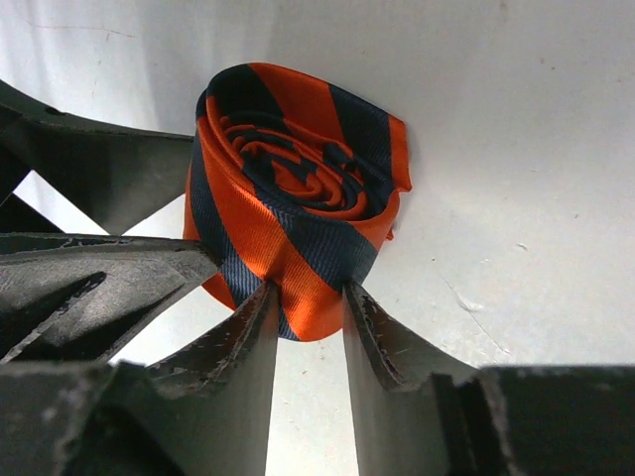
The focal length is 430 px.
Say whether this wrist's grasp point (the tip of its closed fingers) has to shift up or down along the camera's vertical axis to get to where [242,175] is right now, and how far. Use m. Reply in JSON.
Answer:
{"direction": "up", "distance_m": 0.038}

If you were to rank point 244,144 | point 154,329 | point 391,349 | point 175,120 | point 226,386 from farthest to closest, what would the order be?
point 154,329
point 175,120
point 244,144
point 391,349
point 226,386

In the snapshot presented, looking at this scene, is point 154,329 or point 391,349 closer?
point 391,349

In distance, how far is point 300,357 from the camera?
9.30 inches

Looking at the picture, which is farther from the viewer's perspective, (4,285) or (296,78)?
(296,78)

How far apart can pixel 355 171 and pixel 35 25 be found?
0.940ft

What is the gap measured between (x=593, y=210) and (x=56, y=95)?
34.7cm

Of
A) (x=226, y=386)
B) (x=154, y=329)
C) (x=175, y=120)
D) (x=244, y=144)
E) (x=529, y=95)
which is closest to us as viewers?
(x=226, y=386)

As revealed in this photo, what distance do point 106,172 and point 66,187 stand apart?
0.072 feet

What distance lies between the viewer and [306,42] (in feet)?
0.56

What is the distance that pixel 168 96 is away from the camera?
9.19 inches

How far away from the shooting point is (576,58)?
120mm

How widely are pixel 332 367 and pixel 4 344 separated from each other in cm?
14.3

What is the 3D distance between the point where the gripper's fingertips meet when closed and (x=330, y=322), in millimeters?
14

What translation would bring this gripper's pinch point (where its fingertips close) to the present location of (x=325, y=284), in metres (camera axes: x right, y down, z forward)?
(0.006, -0.003, -0.012)

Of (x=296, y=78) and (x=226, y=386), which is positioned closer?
(x=226, y=386)

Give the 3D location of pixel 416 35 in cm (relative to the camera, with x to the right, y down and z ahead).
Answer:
(3.3, -6.9, 14.4)

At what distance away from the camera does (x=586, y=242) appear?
0.13 m

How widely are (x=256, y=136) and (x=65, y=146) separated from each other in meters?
0.10

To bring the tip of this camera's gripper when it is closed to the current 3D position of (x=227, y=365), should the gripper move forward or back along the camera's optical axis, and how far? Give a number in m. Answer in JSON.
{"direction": "back", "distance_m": 0.072}

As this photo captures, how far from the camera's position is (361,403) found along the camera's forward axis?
9.5cm

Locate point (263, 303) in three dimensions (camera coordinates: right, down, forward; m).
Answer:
(-0.015, 0.018, 0.119)

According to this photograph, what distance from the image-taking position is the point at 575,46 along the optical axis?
0.12m

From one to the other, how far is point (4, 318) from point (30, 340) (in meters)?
0.01

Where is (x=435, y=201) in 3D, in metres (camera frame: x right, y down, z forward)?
(0.044, -0.013, 0.159)

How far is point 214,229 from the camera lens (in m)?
0.15

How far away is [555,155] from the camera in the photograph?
13.1cm
